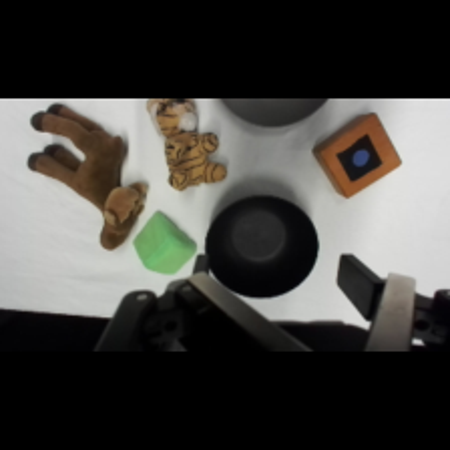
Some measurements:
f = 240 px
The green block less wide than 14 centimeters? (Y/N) Y
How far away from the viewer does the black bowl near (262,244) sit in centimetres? 44.4
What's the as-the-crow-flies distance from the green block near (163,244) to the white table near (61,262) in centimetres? 23.3
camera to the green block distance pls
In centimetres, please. 40.6
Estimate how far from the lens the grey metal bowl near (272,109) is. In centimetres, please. 36.4
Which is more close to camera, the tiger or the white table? tiger
